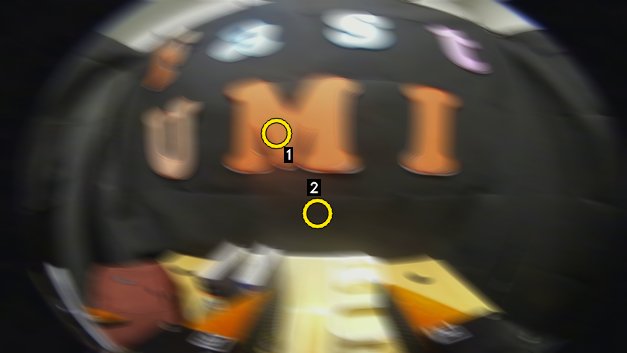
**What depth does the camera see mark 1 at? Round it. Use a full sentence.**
Mark 1 sits 55 centimeters from the camera.

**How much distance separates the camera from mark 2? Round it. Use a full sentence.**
Looking through the camera, mark 2 is about 60 centimeters away.

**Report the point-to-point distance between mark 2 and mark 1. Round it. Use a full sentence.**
Between mark 2 and mark 1, the distance is 29 centimeters.

